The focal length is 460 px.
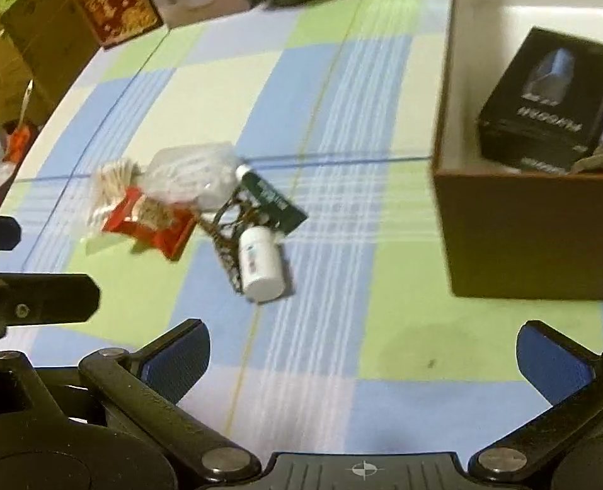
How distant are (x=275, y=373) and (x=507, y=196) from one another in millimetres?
179

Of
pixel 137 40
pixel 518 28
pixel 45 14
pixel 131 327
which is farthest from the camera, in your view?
pixel 45 14

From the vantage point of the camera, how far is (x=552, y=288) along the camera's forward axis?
0.242 m

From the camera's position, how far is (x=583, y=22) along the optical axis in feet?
1.224

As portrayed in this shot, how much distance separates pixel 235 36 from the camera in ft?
1.792

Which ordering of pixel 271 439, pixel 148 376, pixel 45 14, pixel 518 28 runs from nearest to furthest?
pixel 148 376 < pixel 271 439 < pixel 518 28 < pixel 45 14

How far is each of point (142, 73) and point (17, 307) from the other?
1.682 ft

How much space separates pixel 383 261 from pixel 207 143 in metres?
0.197

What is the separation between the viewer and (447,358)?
259 mm

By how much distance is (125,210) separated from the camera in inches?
14.64

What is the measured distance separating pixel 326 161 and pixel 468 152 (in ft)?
0.379

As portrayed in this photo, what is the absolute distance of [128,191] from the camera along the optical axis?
0.393m

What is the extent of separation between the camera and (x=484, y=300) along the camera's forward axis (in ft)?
0.889

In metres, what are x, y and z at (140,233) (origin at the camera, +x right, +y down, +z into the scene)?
(-0.133, -0.008, 0.373)

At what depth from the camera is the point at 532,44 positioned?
0.314m

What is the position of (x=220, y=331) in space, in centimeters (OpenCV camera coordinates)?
(-5.7, 6.0, 32.1)

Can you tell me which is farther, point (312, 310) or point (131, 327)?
point (131, 327)

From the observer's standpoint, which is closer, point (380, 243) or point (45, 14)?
point (380, 243)

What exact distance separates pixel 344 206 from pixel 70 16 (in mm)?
1330

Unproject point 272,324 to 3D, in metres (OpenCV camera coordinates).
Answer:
(-0.020, 0.053, 0.312)

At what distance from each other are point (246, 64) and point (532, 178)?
403 mm

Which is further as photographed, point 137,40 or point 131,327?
point 137,40

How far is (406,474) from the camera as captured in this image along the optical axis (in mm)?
56
